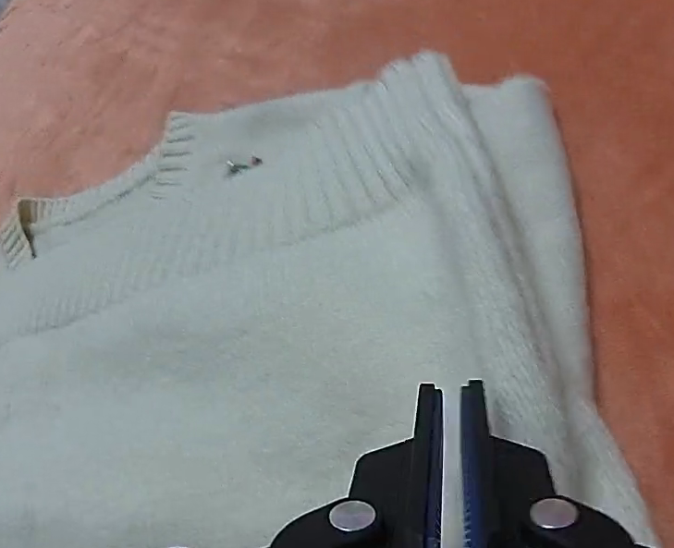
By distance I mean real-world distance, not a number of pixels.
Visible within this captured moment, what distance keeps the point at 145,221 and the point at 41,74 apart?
0.395m

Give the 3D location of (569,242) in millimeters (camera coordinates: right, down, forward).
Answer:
(73, -10, 172)

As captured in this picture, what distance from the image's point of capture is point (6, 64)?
2.102 feet

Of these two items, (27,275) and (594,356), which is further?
(27,275)

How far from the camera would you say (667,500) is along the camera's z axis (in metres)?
0.127

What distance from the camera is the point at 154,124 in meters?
0.348

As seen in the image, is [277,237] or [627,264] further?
[277,237]

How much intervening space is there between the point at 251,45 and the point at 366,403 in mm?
264

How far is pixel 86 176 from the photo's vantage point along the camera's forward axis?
35.6cm

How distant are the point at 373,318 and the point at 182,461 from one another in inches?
3.25

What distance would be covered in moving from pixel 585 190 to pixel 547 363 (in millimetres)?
71

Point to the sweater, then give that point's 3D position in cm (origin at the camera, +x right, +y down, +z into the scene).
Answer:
(172, 362), at (-6.3, 3.3, 21.1)

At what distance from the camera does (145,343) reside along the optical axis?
8.74 inches

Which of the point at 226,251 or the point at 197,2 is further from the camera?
the point at 197,2

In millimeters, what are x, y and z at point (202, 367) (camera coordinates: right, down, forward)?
(-50, 33, 203)

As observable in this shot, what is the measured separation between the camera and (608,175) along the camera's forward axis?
0.183 meters

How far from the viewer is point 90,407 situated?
0.723 ft

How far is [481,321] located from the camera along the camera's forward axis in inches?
6.26
